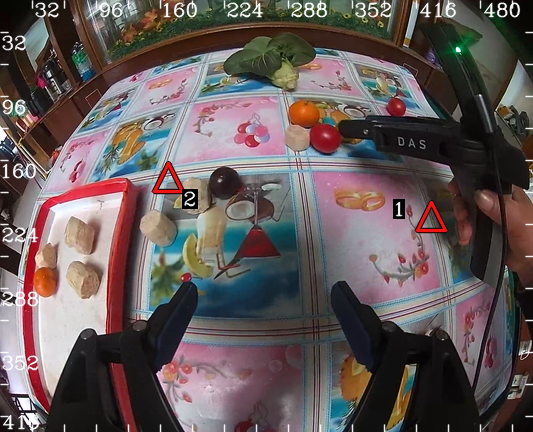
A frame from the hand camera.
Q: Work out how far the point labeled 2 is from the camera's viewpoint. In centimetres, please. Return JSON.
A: {"result_cm": 18.9}
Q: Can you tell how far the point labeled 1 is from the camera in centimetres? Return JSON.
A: {"result_cm": 16.2}
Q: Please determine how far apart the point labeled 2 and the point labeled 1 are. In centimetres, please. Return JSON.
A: {"result_cm": 27.7}
